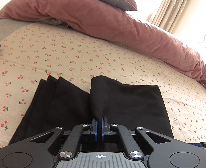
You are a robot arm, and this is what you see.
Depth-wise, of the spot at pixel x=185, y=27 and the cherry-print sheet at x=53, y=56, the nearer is the cherry-print sheet at x=53, y=56.
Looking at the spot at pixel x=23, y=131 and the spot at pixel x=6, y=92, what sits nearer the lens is the spot at pixel x=23, y=131.
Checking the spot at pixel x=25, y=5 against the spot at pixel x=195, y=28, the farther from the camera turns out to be the spot at pixel x=195, y=28.
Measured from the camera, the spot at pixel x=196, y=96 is 52.9 centimetres away.
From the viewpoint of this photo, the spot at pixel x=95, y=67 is 34.0 centimetres away.
